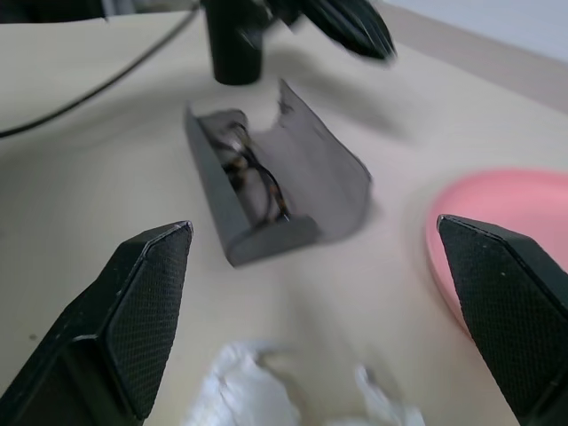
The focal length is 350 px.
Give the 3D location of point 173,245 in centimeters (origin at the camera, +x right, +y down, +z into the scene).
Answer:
(-2.6, 0.8, 8.7)

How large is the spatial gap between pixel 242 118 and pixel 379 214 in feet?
0.460

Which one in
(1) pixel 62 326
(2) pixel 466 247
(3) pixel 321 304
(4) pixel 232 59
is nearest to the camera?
(1) pixel 62 326

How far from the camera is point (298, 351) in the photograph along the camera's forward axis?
17.8cm

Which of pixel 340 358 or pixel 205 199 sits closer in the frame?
pixel 340 358

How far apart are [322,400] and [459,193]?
0.175m

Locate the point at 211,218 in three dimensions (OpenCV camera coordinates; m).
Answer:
(-0.046, 0.005, 0.244)

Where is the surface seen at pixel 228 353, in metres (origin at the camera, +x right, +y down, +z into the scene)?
(-0.025, 0.071, 0.175)

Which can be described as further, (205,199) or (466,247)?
(205,199)

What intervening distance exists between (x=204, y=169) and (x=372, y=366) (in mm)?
168

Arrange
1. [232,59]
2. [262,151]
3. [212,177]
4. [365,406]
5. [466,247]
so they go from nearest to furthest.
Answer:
[466,247]
[365,406]
[212,177]
[262,151]
[232,59]

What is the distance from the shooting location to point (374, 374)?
171 millimetres

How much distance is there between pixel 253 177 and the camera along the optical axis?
0.270 meters

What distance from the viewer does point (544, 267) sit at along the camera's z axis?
2.60 inches

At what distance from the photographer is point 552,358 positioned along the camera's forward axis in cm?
6.0

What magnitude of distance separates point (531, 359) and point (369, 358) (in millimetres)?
122

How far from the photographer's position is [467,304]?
8.6 centimetres

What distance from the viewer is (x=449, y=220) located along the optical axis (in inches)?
3.77

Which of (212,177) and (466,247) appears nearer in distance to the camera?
(466,247)

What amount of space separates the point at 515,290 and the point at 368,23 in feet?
0.720

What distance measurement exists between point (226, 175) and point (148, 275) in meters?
0.200

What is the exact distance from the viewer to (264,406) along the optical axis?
0.152m

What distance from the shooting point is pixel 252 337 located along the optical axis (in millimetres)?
183
